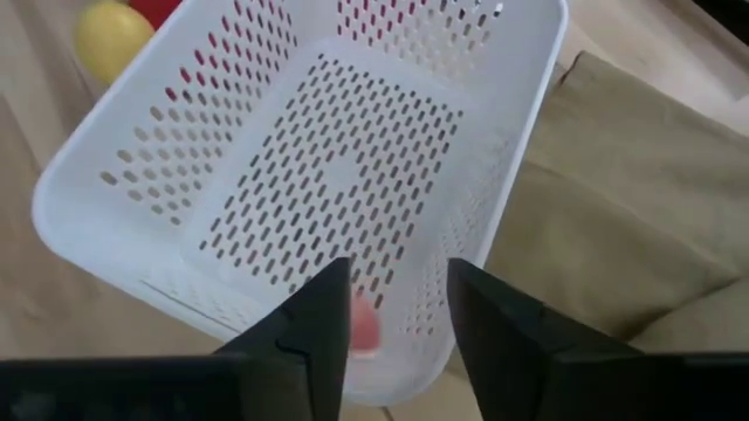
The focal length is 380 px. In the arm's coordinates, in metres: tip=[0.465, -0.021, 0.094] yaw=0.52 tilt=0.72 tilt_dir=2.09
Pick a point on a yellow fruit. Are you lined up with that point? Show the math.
Yellow fruit: pixel (112, 28)
Going straight down, the gripper lands at: (392, 308)
Error right in the picture ≈ -0.155 m
Error up in the picture ≈ 0.145 m
Picture right, in the arm's axes = (cos(yaw), sin(yaw)) = (cos(0.52), sin(0.52)) = (0.868, 0.497)
Picture up, in the arm's axes = (-sin(yaw), cos(yaw)) = (-0.497, 0.868)
Move = error right × picture right + error up × picture up = -0.155 × (0.868, 0.497) + 0.145 × (-0.497, 0.868) = (-0.207, 0.049) m
Target = tip + move = (0.465, -0.021) + (-0.207, 0.049) = (0.258, 0.028) m
Length of the move = √((-0.207)² + 0.049²) = 0.213 m
Lined up (within 0.02 m)? 0.213 ≥ 0.02, so no
